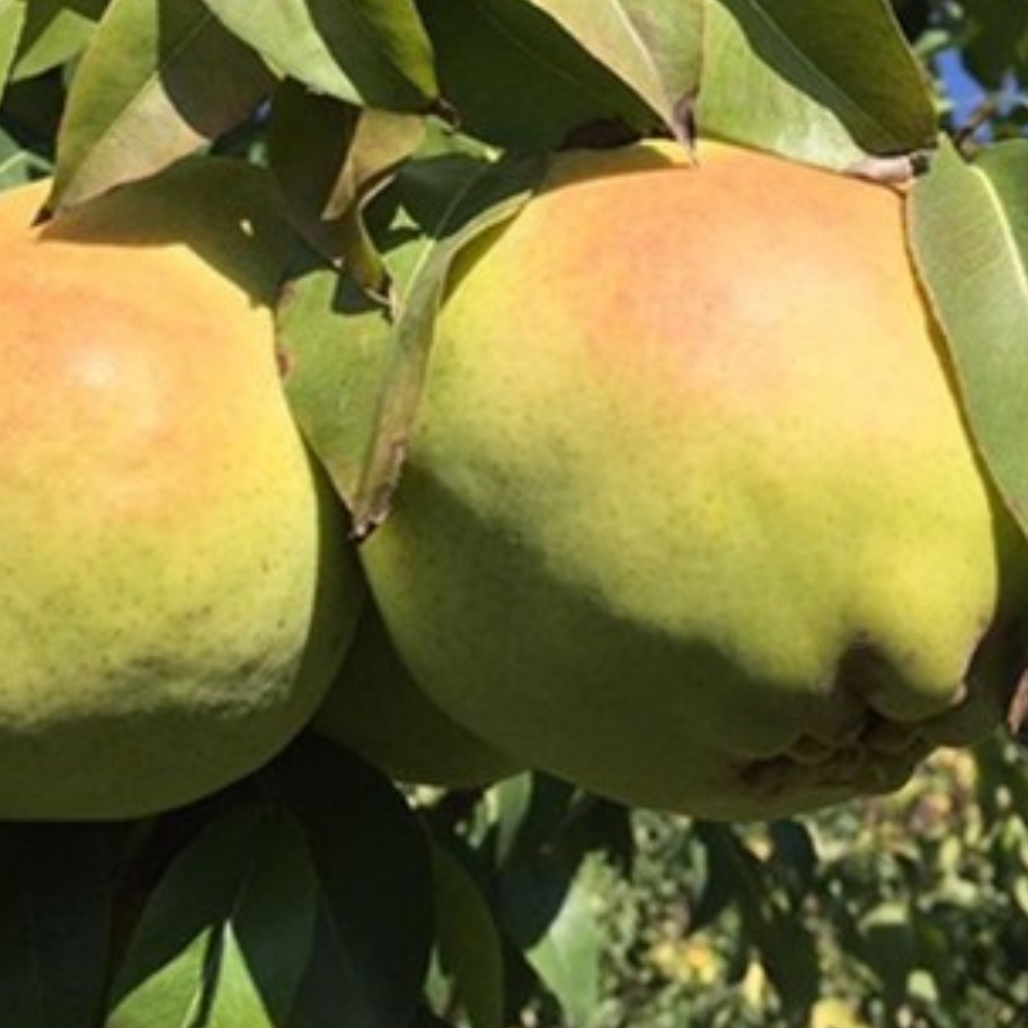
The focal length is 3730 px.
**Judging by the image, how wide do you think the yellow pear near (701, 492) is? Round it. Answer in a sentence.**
The span of the yellow pear near (701, 492) from edge to edge is 0.08 m.

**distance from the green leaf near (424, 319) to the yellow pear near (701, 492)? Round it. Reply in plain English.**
Straight-line distance, the green leaf near (424, 319) to the yellow pear near (701, 492): 0.04 m.

